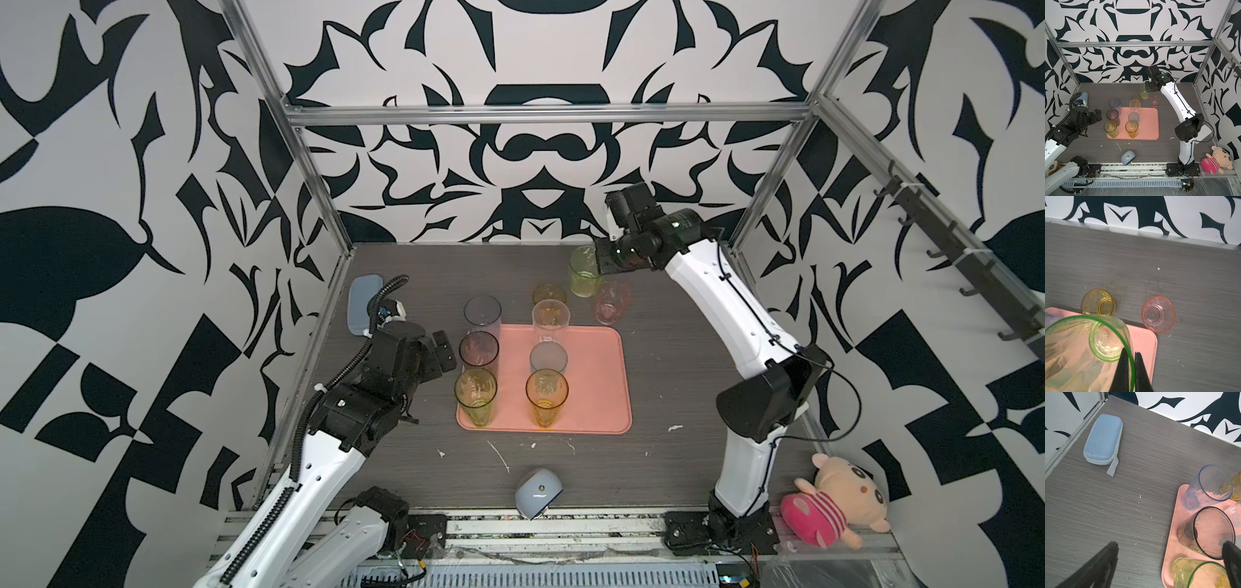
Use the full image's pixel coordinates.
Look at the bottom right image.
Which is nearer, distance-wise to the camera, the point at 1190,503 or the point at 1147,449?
the point at 1190,503

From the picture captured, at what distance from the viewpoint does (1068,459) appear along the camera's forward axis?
1.248 feet

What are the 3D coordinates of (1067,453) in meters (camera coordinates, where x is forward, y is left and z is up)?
(0.387, 0.218, 0.104)

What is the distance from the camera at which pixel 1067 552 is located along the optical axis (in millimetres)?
296

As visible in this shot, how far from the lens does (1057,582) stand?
0.278m

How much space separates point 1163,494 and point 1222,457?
0.327 m

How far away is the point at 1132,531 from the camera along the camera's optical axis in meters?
0.309

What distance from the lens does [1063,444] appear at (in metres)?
0.463

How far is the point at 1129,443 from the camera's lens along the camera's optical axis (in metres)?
0.413

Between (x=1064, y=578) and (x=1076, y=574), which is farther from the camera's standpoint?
(x=1064, y=578)

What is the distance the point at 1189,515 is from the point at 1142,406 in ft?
1.564

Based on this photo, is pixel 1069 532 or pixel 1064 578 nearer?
pixel 1064 578

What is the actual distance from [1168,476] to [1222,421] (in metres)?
0.374

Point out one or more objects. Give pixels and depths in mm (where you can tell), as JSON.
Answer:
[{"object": "grey glass", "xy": [1208, 533]}, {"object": "pale-blue case", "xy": [1102, 441], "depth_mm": 361}]

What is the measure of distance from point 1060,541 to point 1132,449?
30.0 centimetres

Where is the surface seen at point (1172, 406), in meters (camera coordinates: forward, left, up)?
(0.465, -0.131, 0.352)

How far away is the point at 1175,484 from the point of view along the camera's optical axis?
361 millimetres

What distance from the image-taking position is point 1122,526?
0.314m
